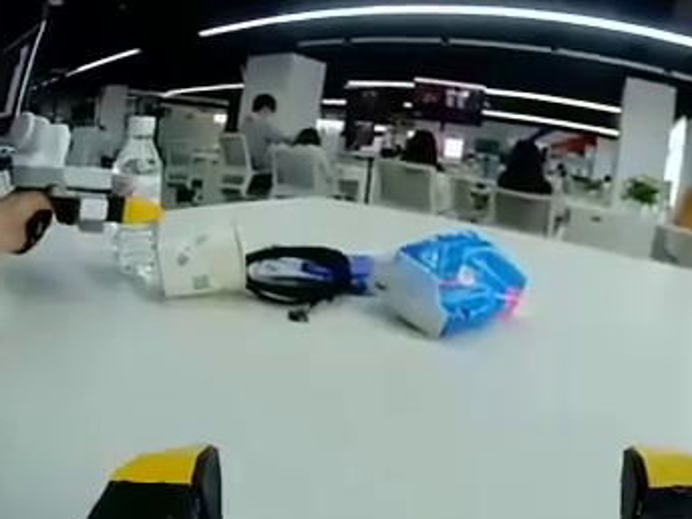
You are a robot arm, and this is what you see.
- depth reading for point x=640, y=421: 240 millimeters.
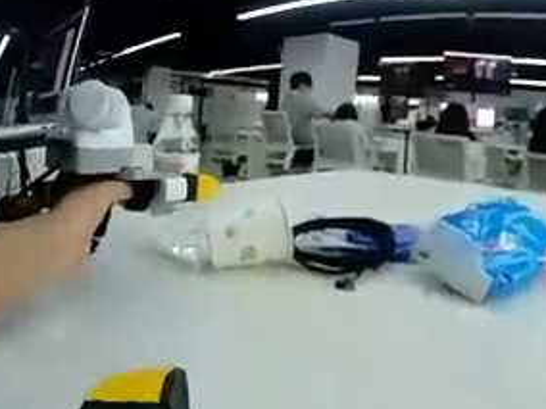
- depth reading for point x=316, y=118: 4237 millimeters.
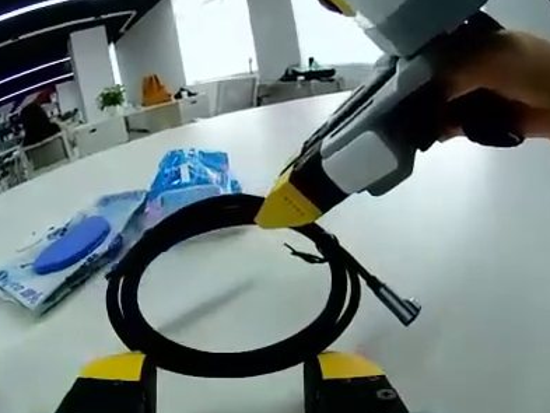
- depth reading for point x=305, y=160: 139 millimeters.
